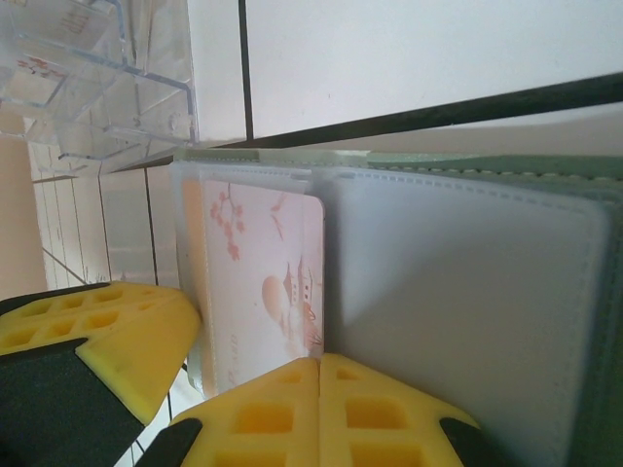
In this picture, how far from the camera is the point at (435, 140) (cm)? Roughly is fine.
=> roughly 7 cm
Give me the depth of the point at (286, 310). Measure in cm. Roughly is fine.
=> roughly 10 cm
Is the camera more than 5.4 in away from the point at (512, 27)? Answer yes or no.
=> no
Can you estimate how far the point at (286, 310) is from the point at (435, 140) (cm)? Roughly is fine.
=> roughly 6 cm
